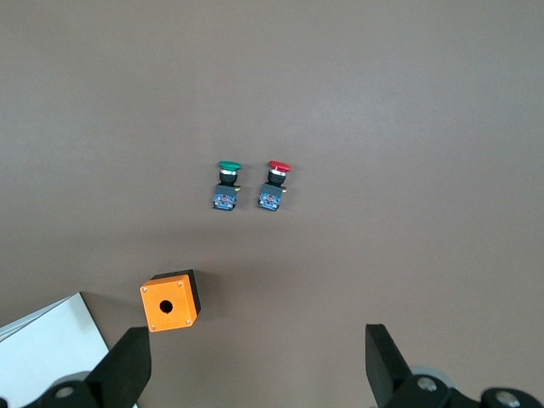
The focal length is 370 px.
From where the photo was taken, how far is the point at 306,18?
0.588 meters

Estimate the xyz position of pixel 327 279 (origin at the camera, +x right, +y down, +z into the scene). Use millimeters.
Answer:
(99, 133, 644)

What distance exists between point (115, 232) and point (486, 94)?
2.215 ft

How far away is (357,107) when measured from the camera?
603 millimetres

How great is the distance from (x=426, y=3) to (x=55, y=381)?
31.76 inches

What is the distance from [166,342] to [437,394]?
25.76 inches

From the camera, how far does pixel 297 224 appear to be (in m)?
0.634

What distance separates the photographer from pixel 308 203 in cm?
62.8

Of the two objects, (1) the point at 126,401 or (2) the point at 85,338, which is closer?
(1) the point at 126,401

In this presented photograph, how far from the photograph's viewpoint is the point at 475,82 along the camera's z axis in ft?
1.925

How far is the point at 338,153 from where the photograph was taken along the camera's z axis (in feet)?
2.016

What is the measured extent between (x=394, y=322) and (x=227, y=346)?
305 mm

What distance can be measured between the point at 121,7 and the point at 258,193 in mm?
382

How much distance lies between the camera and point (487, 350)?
0.646 meters

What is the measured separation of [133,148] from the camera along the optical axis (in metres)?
0.632

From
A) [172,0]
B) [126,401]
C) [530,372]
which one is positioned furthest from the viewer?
[530,372]

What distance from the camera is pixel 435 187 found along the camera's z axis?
0.613 m

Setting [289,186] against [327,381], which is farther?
[327,381]

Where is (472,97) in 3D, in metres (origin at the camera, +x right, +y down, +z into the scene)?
(0.332, -0.177, 0.590)

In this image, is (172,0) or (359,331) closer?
(172,0)

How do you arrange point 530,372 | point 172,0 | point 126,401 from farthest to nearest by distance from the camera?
point 530,372 > point 172,0 > point 126,401

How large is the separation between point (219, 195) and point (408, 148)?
326 millimetres

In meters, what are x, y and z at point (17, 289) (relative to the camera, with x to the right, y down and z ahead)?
(-0.463, 0.155, 0.676)
